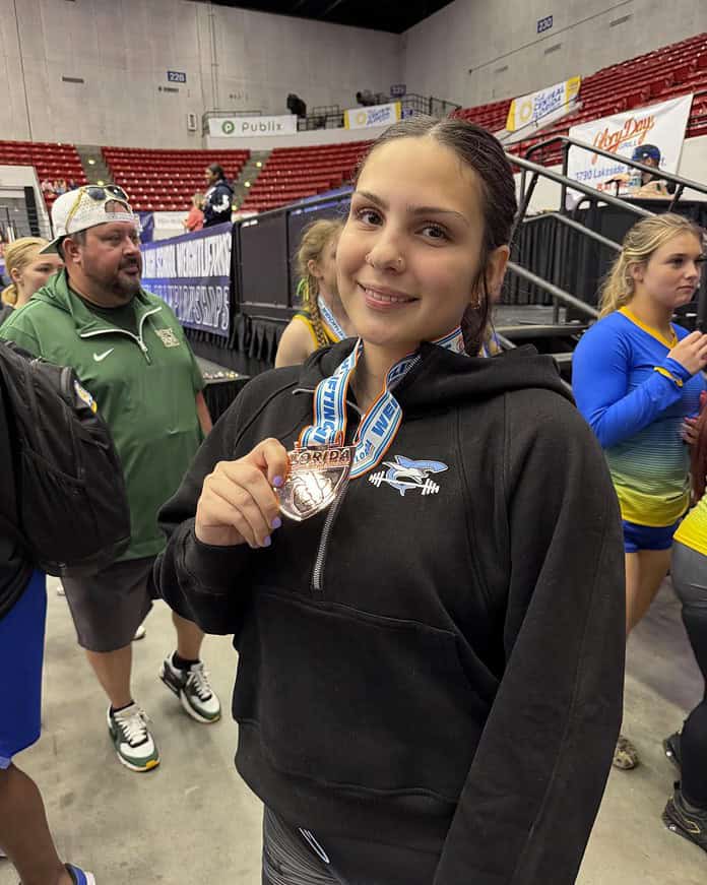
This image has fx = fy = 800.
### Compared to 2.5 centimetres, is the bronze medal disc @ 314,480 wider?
yes

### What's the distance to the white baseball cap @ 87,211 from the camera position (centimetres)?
roughly 165.6 centimetres

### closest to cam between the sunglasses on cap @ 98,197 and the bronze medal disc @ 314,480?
the bronze medal disc

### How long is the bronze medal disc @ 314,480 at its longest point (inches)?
roughly 3.5 inches

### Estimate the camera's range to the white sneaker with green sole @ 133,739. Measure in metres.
roughly 1.737 metres

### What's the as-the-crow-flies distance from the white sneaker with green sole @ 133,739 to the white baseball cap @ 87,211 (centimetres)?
roughly 112.5 centimetres

